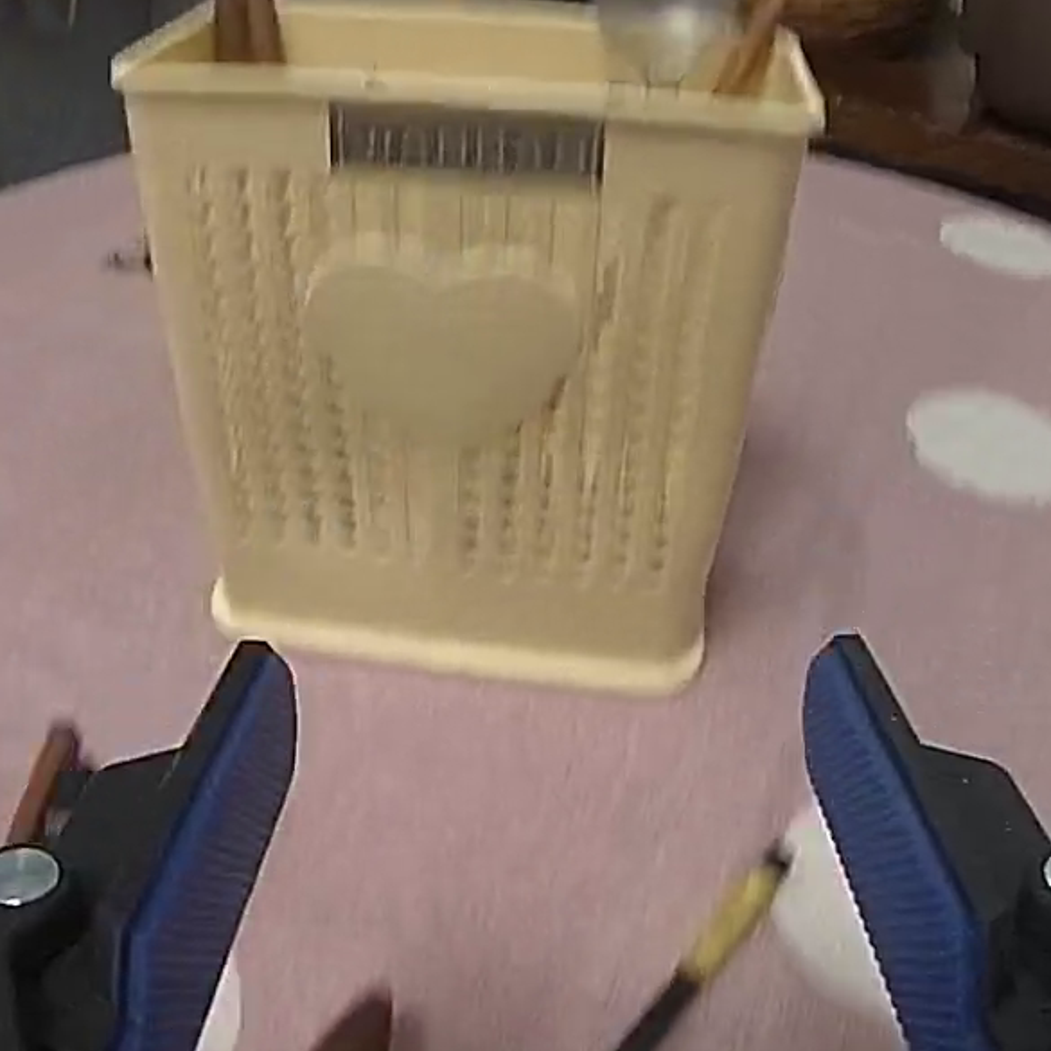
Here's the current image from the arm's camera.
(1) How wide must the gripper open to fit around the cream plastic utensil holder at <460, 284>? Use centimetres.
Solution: 13.0
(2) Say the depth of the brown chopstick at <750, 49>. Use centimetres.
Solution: 24.8
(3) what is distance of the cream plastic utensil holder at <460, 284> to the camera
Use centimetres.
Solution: 22.0
